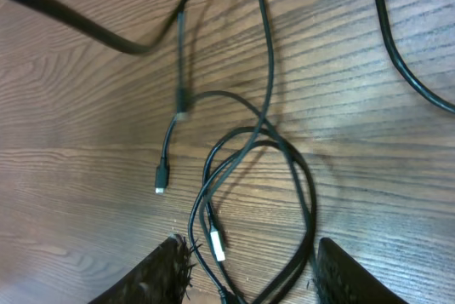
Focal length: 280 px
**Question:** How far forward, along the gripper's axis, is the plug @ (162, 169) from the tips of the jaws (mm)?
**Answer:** 178 mm.

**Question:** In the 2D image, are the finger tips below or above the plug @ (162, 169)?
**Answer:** Below.

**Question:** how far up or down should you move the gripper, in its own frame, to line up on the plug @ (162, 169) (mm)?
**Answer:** Down by 66 mm.

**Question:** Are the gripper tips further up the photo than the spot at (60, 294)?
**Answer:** Yes.

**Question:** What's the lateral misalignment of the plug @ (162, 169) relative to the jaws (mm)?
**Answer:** Left by 97 mm.

